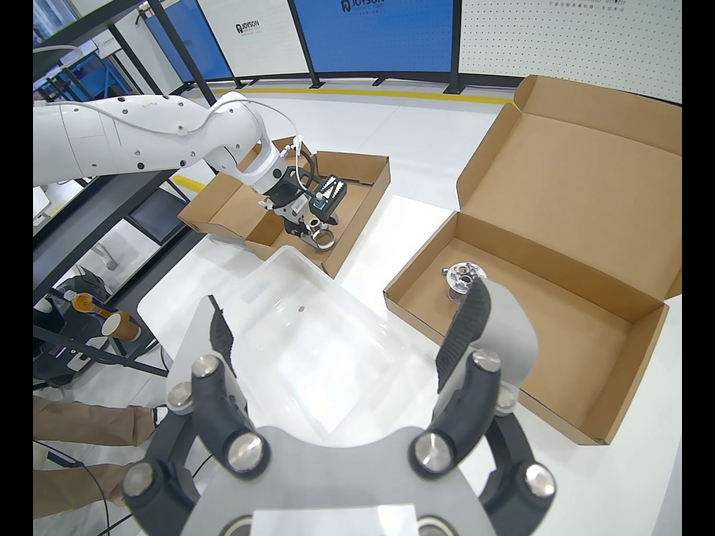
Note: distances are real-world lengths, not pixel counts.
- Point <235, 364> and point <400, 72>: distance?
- 2.18 m
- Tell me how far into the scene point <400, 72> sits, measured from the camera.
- 1.81 m
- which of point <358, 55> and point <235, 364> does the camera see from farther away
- Point <358, 55>
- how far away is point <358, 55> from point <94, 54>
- 2.59 m
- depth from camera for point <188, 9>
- 2.25 m
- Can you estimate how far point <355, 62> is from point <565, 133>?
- 2.08 m
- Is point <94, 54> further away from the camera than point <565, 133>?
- Yes
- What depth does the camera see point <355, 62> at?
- 1.92 m
